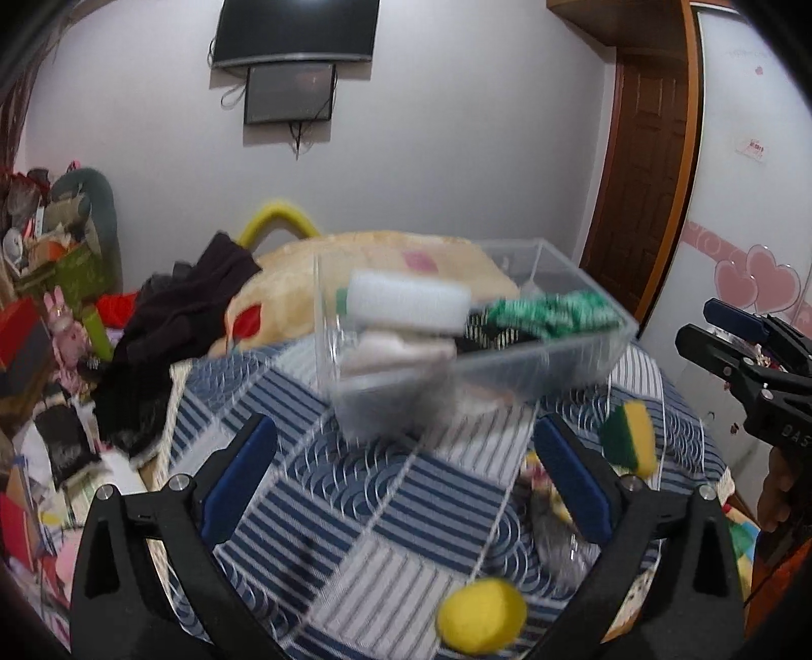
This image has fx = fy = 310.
Prompt: Tapping the yellow-green sponge on its left side as the camera sees it: will that move the yellow-green sponge away from the white foam block at [406, 305]?
Response: yes

Prompt: Does nudging the white foam block at [406, 305] on its right side, as the camera sees it, move it closer or farther, relative to the yellow-green sponge?
Response: farther

